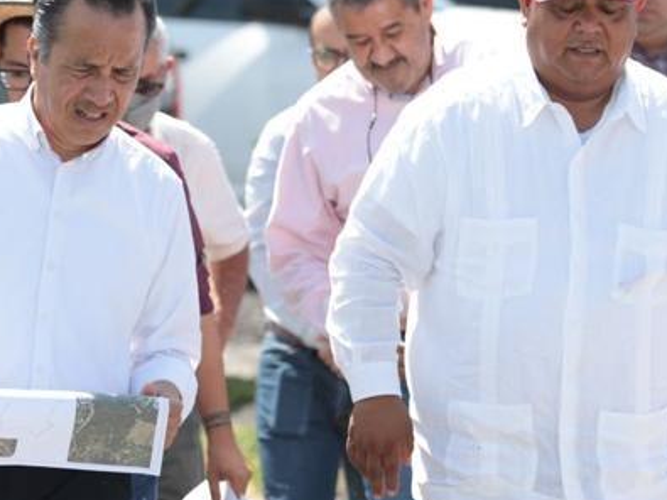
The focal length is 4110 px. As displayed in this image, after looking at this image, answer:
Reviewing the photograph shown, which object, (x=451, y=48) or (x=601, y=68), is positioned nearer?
(x=601, y=68)

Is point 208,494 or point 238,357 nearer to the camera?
point 208,494

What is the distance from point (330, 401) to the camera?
1064cm

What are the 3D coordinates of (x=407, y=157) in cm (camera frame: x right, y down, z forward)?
(14, -18, 786)

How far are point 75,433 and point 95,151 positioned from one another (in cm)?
62

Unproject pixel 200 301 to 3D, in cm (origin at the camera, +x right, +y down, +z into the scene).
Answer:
(-27, 11, 847)

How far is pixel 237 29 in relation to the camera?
855 inches

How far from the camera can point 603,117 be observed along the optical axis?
304 inches

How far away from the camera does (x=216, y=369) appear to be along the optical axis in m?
9.03

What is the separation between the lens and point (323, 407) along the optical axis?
10.7m

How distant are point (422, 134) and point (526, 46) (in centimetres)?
28

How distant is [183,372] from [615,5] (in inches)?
42.5

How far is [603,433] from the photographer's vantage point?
25.1 ft

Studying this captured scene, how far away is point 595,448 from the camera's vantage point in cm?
768

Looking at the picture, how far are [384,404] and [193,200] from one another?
232cm

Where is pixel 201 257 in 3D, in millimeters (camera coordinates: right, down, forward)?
(-283, 16, 8827)

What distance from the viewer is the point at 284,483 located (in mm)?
10690

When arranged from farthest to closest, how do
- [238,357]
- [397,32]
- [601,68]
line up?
[238,357], [397,32], [601,68]

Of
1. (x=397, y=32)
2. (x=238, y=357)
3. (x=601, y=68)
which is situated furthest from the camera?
(x=238, y=357)

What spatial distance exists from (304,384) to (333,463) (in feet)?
0.81

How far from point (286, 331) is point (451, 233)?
9.70ft

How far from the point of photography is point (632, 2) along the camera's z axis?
25.5 feet
